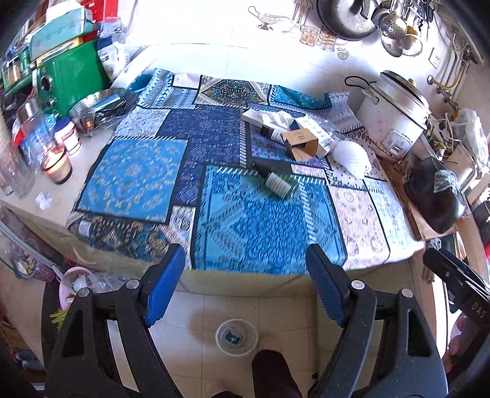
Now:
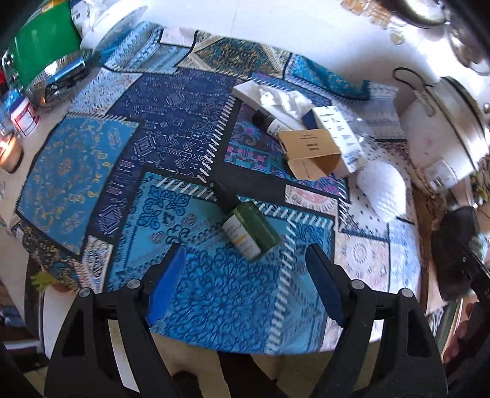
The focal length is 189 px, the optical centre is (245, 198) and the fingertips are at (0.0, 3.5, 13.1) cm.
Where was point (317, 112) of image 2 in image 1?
[298, 121]
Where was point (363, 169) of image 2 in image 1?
[335, 148]
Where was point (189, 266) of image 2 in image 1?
[251, 209]
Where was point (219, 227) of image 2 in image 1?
[262, 187]
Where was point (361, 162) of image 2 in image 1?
[332, 145]
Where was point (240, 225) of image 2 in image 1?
[276, 177]
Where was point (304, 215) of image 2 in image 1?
[306, 178]
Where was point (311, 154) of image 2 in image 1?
[301, 141]
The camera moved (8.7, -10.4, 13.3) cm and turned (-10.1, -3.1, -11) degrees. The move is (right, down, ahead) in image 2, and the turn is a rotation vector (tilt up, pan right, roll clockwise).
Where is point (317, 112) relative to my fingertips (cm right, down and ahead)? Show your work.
In image 1: (298, 121)
Lens distortion: significant, but it mostly cancels in the depth
With the camera's turn undone = (298, 121) rotated by (10.1, 3.1, 11) degrees = (333, 91)
Parallax in y = 91 - 112 = -21 px
Pixels from centre = 91 - 198 = -107 px
Depth = (focal length · move down - pixels from centre · move ahead) / parallax = (189 · (-10.4) - (-107) · 13.3) / (-21) = (-1965.6 - (-1423.1)) / (-21) = -542.5 / (-21) = 25.8 cm
Right of the camera ≈ 11.4 cm
Down from the camera ≈ -13.5 cm
Offset = (right, down, depth) - fingertips = (11.4, -13.5, 25.8) - (0.0, 3.5, 13.1) = (11.4, -17.0, 12.7) cm
Would the fingertips close on that exact spot? no
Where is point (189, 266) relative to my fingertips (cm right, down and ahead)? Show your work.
In image 1: (251, 209)
Lens distortion: too large to triangulate
Estimated depth ≈ 18.2 cm
Right of the camera ≈ -5.9 cm
Down from the camera ≈ 7.1 cm
Offset = (right, down, depth) - fingertips = (-5.9, 7.1, 18.2) - (0.0, 3.5, 13.1) = (-5.9, 3.6, 5.1) cm
Would the fingertips close on that exact spot? no
